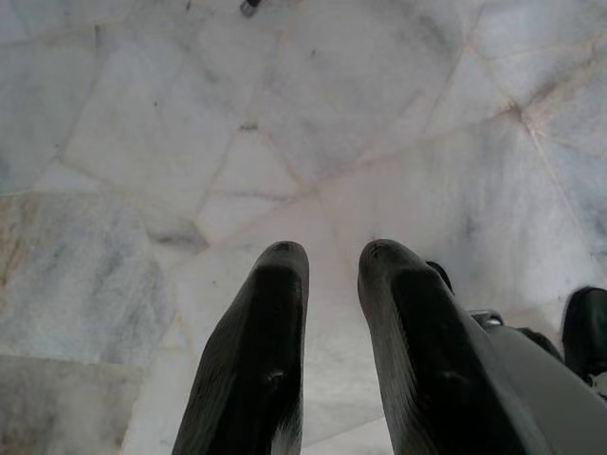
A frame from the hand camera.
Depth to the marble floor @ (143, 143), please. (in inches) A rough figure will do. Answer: 30 in.
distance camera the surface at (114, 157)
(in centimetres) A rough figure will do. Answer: 79 cm.
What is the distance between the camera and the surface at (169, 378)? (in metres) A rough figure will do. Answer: 0.71 m.
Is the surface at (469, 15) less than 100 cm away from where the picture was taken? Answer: Yes.
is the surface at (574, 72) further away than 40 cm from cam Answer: Yes.
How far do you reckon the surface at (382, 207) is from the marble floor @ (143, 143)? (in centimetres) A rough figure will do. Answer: 49 cm.
